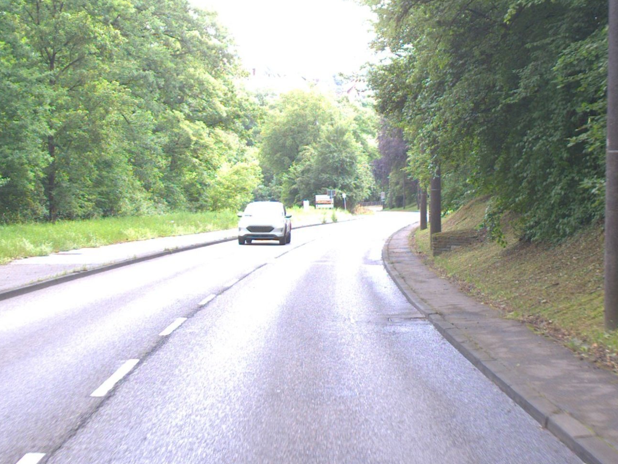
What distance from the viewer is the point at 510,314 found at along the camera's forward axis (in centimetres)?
2212

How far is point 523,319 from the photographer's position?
21144 millimetres

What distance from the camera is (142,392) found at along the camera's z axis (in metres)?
13.6

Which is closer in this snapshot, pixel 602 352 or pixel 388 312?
pixel 602 352

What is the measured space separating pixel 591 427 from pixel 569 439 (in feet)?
0.55

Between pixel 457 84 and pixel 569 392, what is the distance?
19.6m

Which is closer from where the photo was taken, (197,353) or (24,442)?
(24,442)

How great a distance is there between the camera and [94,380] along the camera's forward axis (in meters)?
14.3

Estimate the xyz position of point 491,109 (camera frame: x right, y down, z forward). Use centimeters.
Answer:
(334, -223, 3017)

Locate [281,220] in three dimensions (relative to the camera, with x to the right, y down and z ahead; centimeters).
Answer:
(-108, -47, 6437)

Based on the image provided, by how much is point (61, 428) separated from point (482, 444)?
2.89m

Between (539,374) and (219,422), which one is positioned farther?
(539,374)

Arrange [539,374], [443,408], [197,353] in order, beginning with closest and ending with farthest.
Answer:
1. [443,408]
2. [539,374]
3. [197,353]

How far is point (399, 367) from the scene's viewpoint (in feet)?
51.5

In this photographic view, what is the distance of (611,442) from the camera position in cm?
1014

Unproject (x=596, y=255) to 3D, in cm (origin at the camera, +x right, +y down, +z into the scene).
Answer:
(450, 36, 2578)

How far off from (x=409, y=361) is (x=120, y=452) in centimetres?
642

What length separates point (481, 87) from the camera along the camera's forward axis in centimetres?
2832

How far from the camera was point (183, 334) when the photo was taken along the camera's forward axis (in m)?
19.3

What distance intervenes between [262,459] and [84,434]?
160cm

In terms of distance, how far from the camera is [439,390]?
13.8 metres

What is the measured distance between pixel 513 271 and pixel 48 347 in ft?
45.3

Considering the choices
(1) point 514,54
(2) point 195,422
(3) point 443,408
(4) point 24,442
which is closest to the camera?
(4) point 24,442
